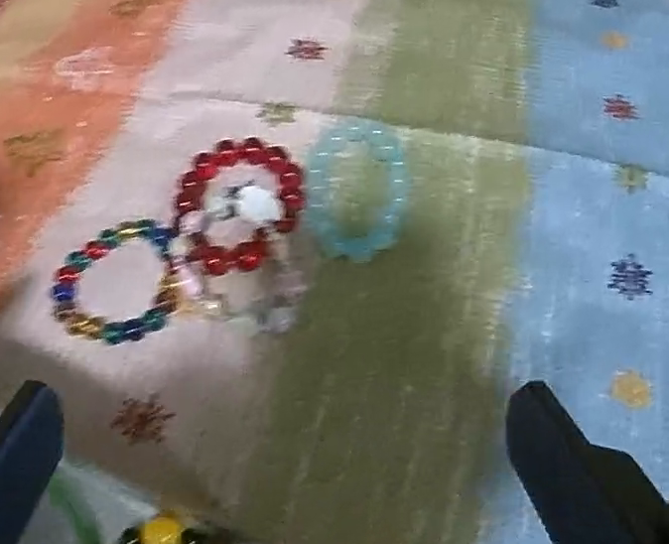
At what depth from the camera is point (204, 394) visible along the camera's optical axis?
0.781ft

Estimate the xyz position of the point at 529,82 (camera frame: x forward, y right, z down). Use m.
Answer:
(0.331, 0.115, -0.108)

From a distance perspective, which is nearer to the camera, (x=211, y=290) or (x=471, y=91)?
(x=211, y=290)

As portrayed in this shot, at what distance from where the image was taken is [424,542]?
0.206 metres

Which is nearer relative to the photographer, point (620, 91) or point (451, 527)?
point (451, 527)

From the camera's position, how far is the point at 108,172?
301mm

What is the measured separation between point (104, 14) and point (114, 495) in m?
0.324

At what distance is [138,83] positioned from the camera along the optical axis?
33.7cm

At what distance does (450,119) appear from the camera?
0.316 meters

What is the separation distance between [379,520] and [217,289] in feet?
0.393

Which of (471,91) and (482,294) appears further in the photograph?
(471,91)

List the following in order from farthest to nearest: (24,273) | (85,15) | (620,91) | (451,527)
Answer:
(85,15)
(620,91)
(24,273)
(451,527)

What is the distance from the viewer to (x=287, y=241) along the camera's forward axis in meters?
0.277

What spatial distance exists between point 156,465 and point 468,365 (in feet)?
0.427

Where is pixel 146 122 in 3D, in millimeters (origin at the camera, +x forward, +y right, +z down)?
(320, -104, -82)

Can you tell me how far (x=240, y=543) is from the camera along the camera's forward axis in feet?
0.670

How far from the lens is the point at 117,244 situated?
0.906ft

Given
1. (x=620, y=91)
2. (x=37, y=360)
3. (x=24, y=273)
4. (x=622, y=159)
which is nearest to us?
(x=37, y=360)

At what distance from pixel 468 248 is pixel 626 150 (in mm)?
117

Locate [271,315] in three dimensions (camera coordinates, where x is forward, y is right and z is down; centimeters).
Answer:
(25.7, -2.6, 1.8)

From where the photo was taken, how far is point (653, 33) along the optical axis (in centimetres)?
35.8

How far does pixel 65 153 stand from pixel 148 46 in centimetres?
9.7

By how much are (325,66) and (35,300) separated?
8.11 inches
